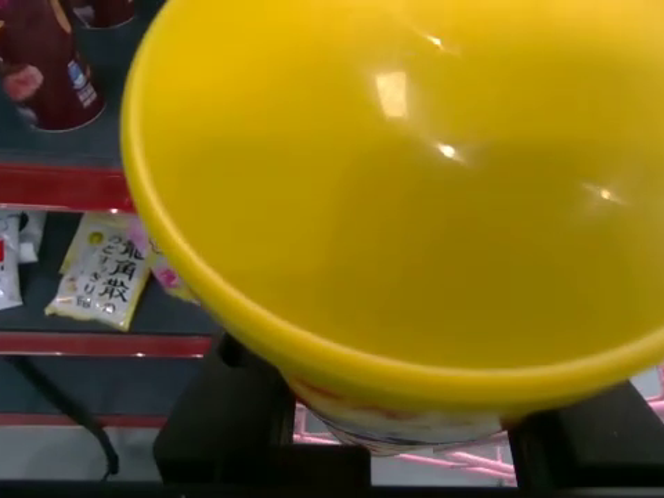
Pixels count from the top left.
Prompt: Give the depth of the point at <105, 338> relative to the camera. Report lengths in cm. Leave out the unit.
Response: 72.9

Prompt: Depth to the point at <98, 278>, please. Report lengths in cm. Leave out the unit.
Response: 74.2

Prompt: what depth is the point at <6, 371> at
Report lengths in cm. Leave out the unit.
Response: 106.8

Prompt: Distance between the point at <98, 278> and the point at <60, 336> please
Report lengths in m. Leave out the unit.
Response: 0.105

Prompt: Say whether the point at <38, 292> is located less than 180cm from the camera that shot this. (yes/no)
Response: yes

